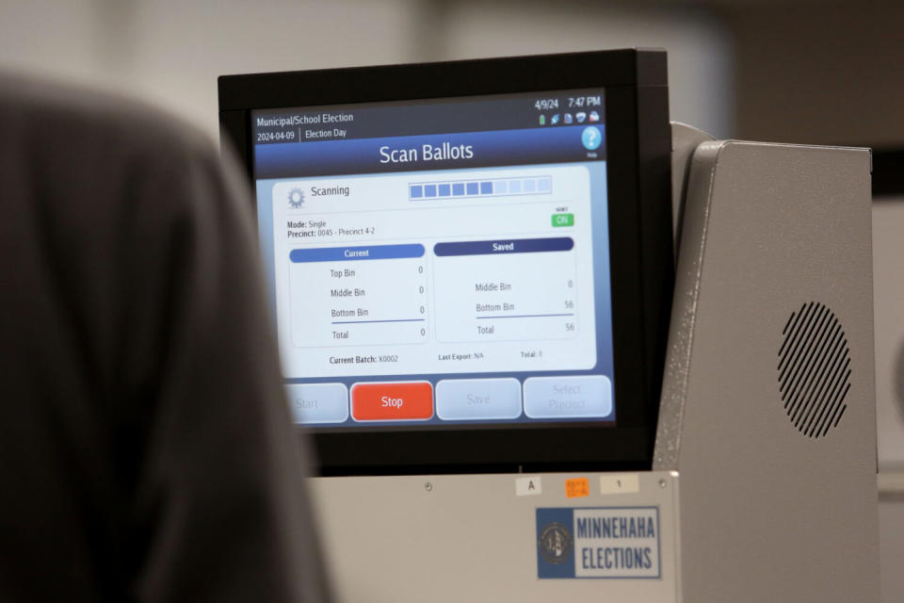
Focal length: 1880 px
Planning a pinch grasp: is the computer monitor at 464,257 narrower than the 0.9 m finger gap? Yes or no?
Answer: yes
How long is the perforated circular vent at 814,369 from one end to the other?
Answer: 0.10 m
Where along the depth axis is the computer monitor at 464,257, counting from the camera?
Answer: 1.33 m
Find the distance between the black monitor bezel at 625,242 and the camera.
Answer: 1.30 m
